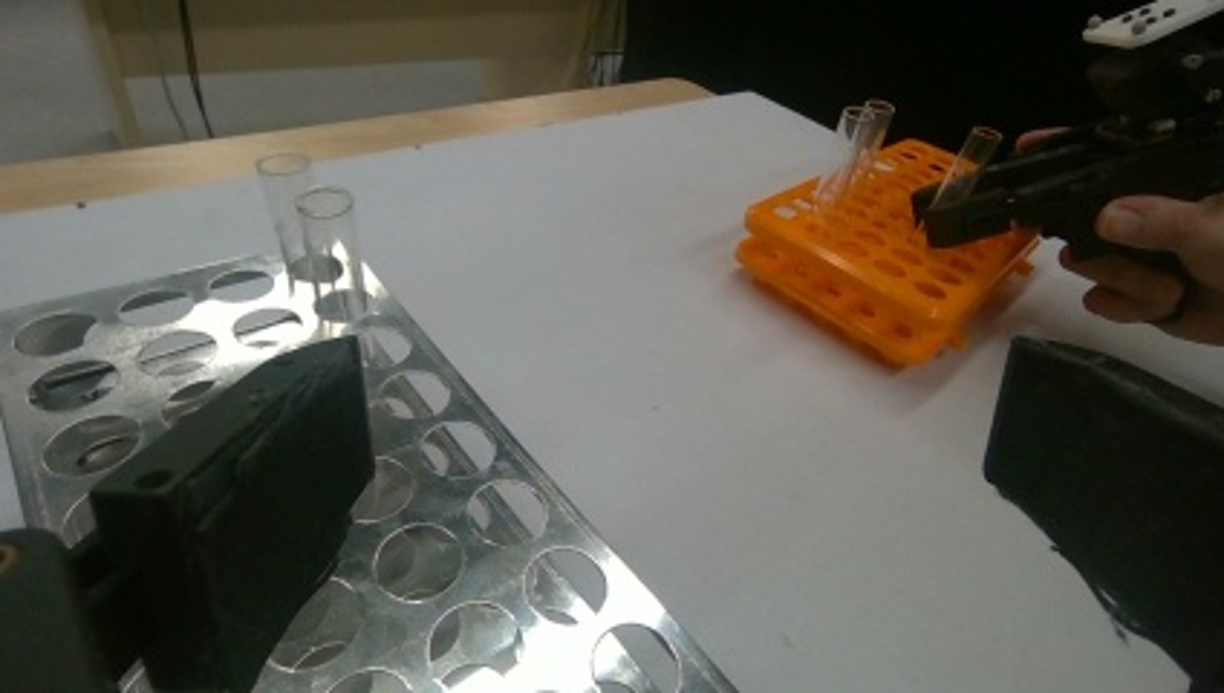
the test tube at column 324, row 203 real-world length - 1.6 inches.
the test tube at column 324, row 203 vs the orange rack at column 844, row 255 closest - The test tube.
